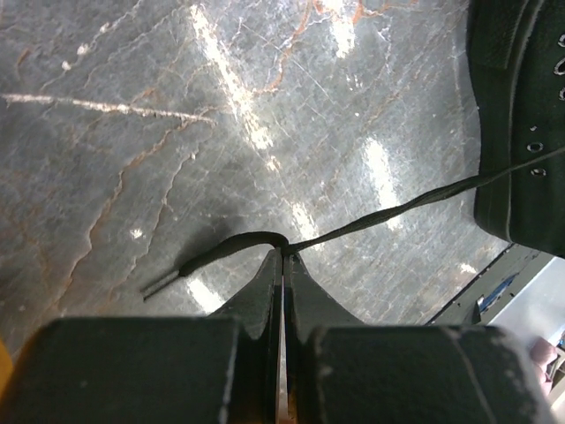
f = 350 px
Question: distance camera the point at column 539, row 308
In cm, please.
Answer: I'd say 54.8 centimetres.

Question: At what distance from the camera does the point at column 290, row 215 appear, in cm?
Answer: It's about 18.5 centimetres away.

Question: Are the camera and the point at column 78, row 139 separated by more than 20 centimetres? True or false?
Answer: False.

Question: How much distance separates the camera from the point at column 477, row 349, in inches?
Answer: Around 1.3 inches.

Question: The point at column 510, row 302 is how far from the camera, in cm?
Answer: I'd estimate 45.0 centimetres.

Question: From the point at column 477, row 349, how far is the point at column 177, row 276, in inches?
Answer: About 5.9 inches apart.

